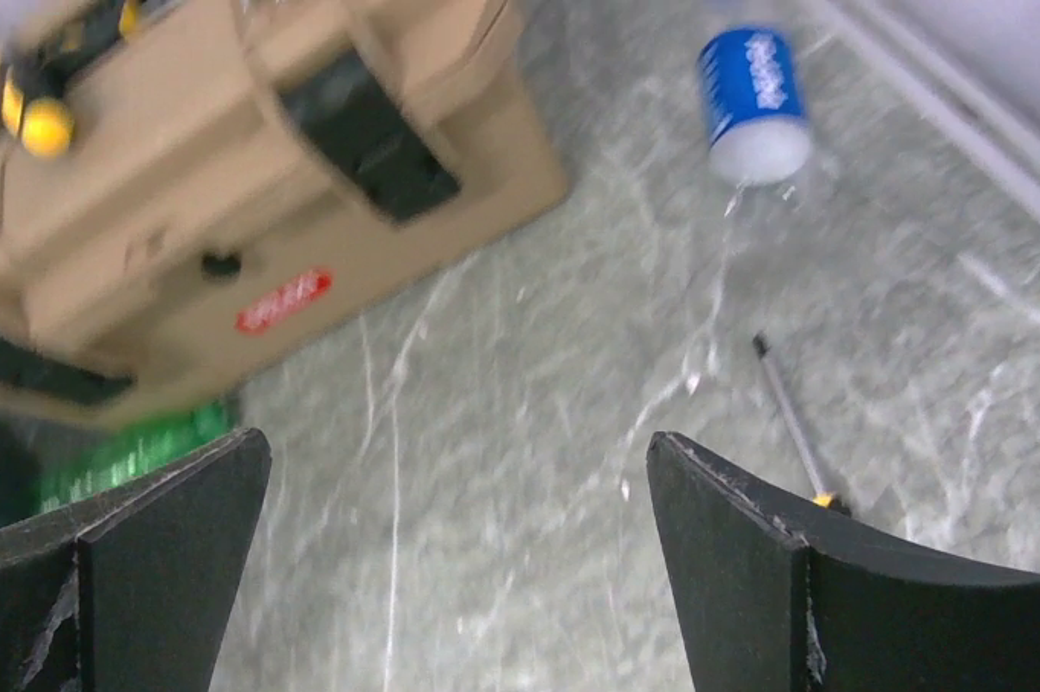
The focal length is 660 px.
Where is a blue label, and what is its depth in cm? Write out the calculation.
Position in the image: (747, 61)
Opposite edges: (702, 90), (794, 70)
Apparent span = √((794 − 702)² + (90 − 70)²) = 94 px
Actual span ≈ 5.2 cm
Depth = focal length × actual span ÷ apparent span = 660 × 5.2 ÷ 94 = 36.5 cm
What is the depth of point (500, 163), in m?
0.407
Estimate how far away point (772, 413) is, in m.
0.367
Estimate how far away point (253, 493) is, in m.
0.145
